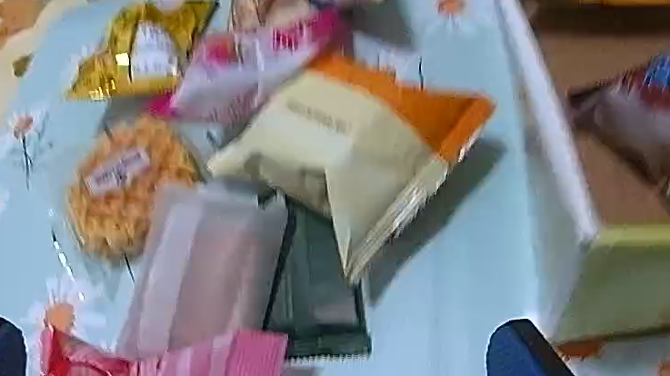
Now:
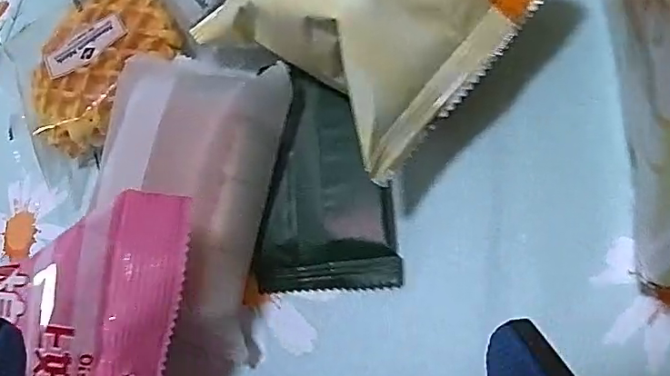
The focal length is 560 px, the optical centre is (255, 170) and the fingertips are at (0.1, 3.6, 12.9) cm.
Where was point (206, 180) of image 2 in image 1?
[227, 284]
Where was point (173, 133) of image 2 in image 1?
[201, 249]
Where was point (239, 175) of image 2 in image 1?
[251, 280]
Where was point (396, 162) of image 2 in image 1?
[365, 267]
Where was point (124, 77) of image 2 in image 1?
[157, 202]
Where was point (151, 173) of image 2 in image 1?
[186, 279]
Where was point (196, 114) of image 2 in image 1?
[219, 235]
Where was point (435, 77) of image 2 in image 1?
[392, 206]
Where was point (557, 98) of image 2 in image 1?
[483, 214]
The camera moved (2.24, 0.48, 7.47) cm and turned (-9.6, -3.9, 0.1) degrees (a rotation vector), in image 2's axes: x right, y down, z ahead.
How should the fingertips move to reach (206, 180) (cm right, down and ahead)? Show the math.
Match in image 1: (227, 284)
Lens distortion: small
Without the rotation = (227, 284) rotated by (9.6, 3.9, -0.1) degrees = (266, 189)
Parallax in x = 266 − 206 = 60 px
Pixels from centre = 266 − 255 = 11 px
Depth = (focal length × move right − pixels from centre × move ahead) ÷ parallax = (560 × 2.24 − 11 × 7.47) ÷ 60 = (1254.4 − 82.17) ÷ 60 = 1172.23 ÷ 60 = 19.5 cm
Right of the camera = (x − centre x) × depth ÷ focal length = (206 − 255) × 19.5 ÷ 560 = -1.7 cm
Down from the camera = (y − centre y) × depth ÷ focal length = (180 − 170) × 19.5 ÷ 560 = 0.3 cm
Offset = (right, down, depth) − fingertips = (-1.7, 0.3, 19.5) − (0.1, 3.6, 12.9) = (-1.8, -3.3, 6.6) cm
Between the fingers? no
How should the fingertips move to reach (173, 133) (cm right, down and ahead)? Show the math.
Match in image 1: (201, 249)
Lens distortion: small
Without the rotation = (201, 249) rotated by (9.6, 3.9, -0.1) degrees = (240, 155)
Parallax in x = 240 − 173 = 67 px
Pixels from centre = 240 − 255 = -15 px
Depth = (focal length × move right − pixels from centre × move ahead) ÷ parallax = (560 × 2.24 − (-15) × 7.47) ÷ 67 = (1254.4 − (-112.05)) ÷ 67 = 1366.45 ÷ 67 = 20.4 cm
Right of the camera = (x − centre x) × depth ÷ focal length = (173 − 255) × 20.4 ÷ 560 = -3.0 cm
Down from the camera = (y − centre y) × depth ÷ focal length = (133 − 170) × 20.4 ÷ 560 = -1.3 cm
Offset = (right, down, depth) − fingertips = (-3.0, -1.3, 20.4) − (0.1, 3.6, 12.9) = (-3.1, -4.9, 7.5) cm
Between the fingers? no
